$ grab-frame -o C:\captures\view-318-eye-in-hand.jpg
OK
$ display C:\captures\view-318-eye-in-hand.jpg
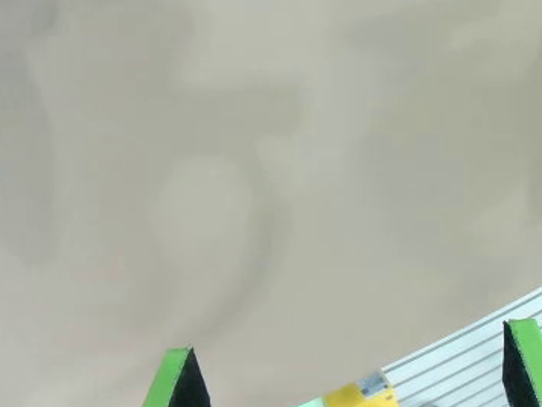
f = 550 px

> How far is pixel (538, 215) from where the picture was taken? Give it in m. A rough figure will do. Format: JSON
{"estimate_m": 0.41}
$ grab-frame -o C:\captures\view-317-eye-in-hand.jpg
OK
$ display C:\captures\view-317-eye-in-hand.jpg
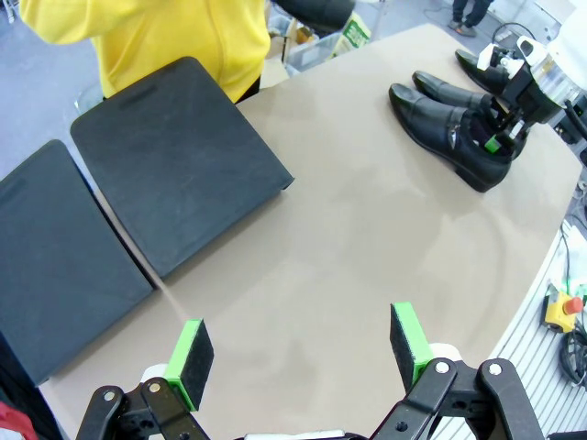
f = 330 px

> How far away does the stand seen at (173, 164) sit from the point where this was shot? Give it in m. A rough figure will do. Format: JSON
{"estimate_m": 0.40}
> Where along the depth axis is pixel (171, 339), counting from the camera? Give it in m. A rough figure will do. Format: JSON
{"estimate_m": 0.40}
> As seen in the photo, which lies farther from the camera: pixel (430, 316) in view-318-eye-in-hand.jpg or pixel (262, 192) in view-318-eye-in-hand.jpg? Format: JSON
{"estimate": "pixel (430, 316) in view-318-eye-in-hand.jpg"}
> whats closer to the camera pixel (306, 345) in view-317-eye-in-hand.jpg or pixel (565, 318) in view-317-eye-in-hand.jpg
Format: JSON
{"estimate": "pixel (306, 345) in view-317-eye-in-hand.jpg"}
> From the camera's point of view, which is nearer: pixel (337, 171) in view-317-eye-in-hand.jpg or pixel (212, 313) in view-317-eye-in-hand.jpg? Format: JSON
{"estimate": "pixel (212, 313) in view-317-eye-in-hand.jpg"}
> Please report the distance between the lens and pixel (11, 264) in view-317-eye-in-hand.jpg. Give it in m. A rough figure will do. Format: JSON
{"estimate_m": 0.31}
